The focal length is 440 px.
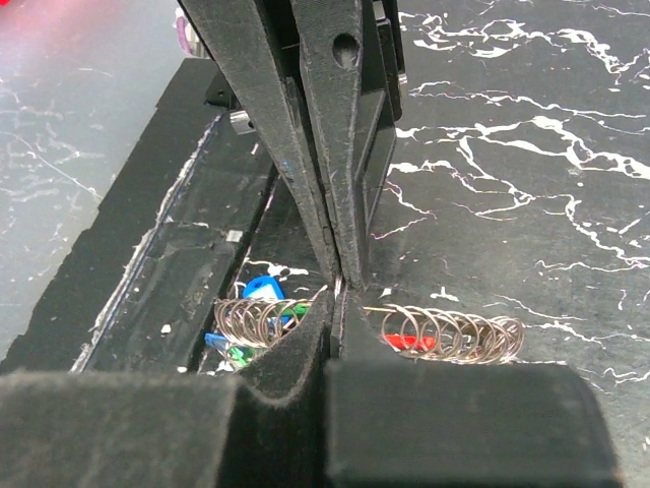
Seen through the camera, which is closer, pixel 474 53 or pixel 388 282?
pixel 388 282

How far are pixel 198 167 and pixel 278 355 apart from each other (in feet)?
0.94

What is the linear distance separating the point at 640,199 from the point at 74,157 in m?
0.42

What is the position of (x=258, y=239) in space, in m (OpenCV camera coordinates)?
(-0.045, -0.003, 0.304)

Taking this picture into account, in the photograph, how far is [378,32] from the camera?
0.16 meters

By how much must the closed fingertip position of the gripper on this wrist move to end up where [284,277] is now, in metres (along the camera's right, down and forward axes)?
(-0.029, 0.002, 0.136)

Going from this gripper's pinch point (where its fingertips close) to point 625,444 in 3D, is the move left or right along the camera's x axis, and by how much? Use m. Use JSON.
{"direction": "right", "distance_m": 0.017}

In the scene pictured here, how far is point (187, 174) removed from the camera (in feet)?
1.13

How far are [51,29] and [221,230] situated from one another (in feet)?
1.13

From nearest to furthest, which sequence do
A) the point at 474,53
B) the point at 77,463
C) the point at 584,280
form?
1. the point at 77,463
2. the point at 584,280
3. the point at 474,53

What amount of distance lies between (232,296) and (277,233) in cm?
5.2

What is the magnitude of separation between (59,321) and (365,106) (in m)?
0.25

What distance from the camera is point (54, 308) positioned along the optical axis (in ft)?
0.99

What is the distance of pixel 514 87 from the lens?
1.101 ft

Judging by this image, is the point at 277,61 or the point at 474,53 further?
the point at 474,53

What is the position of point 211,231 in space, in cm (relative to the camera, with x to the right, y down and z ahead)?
(-7.9, -0.9, 31.6)

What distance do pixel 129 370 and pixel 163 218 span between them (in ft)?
0.35

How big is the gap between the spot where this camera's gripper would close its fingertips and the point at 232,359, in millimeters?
133

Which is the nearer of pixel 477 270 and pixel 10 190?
pixel 477 270

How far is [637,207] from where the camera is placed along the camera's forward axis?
26.8cm

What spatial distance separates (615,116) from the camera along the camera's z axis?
1.005 feet

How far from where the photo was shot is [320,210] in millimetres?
149

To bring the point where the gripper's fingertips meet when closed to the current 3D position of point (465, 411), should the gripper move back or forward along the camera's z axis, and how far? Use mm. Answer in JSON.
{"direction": "back", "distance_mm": 119}

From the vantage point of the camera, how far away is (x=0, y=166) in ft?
1.26

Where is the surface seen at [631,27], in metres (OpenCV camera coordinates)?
(0.257, -0.181, 0.349)

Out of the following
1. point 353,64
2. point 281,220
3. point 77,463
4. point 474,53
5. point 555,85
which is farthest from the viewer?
point 474,53

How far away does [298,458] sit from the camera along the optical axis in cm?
6.0
